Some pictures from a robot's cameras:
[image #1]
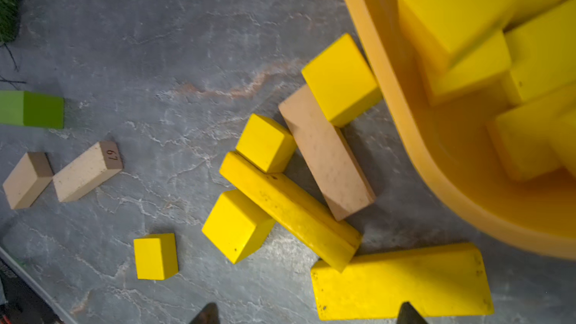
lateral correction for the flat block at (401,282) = right
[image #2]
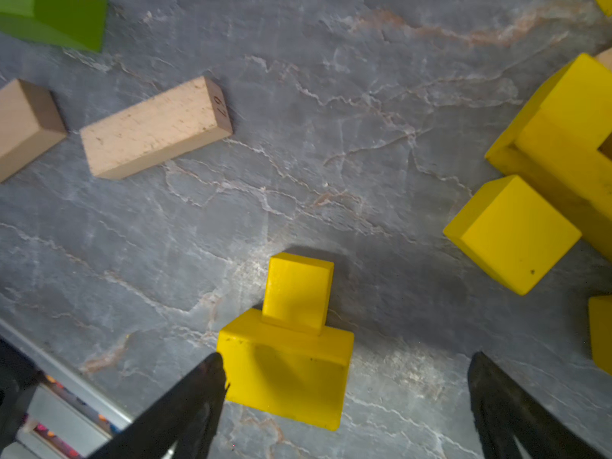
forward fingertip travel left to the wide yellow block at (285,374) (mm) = 8
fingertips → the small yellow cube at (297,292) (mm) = 39
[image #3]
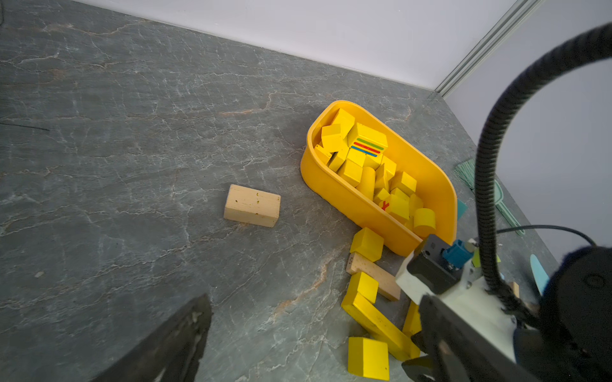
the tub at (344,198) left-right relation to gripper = right
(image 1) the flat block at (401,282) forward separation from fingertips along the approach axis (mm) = 37
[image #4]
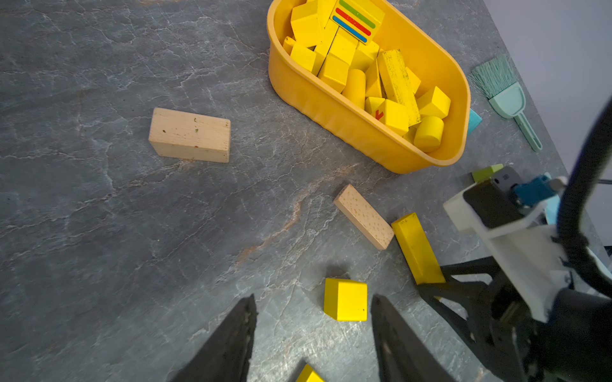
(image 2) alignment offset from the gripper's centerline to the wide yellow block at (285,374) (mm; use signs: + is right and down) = (-25, 14)
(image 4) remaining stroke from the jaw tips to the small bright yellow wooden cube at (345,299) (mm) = 66
